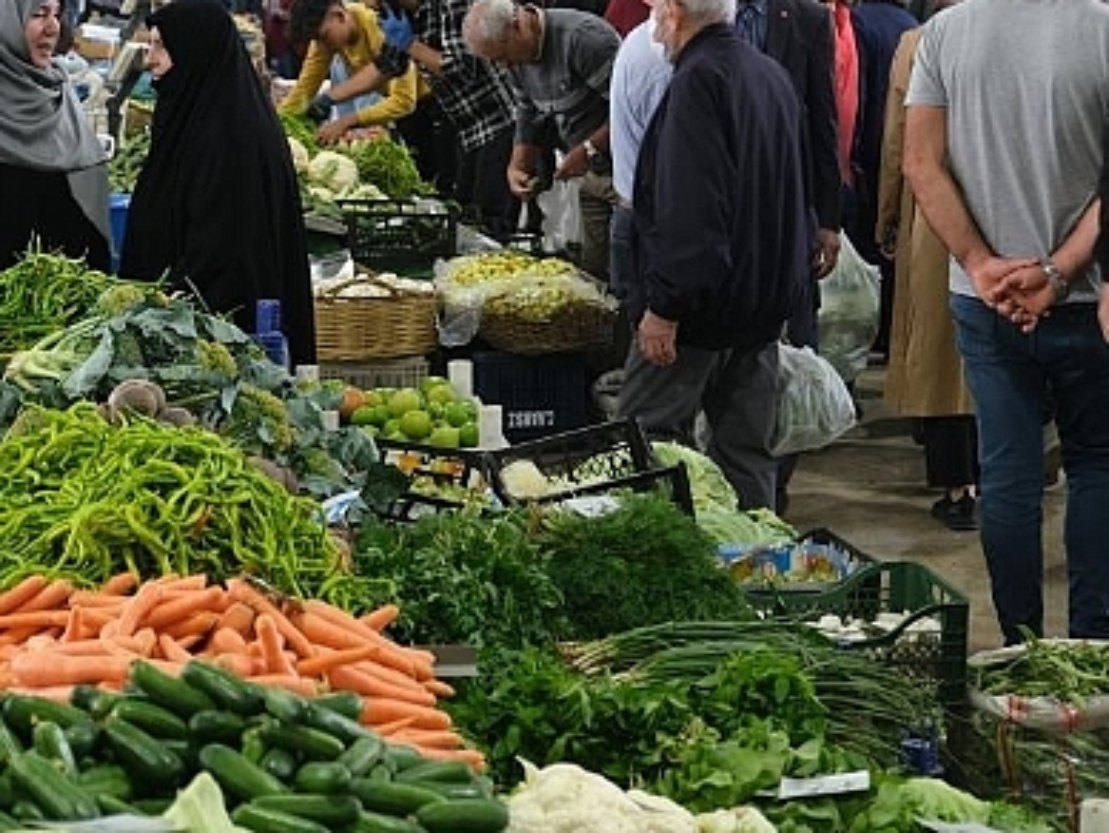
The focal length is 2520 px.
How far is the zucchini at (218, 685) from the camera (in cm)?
320.3
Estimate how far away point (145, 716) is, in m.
3.133
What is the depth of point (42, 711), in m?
3.146
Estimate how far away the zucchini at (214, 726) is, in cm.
312.7
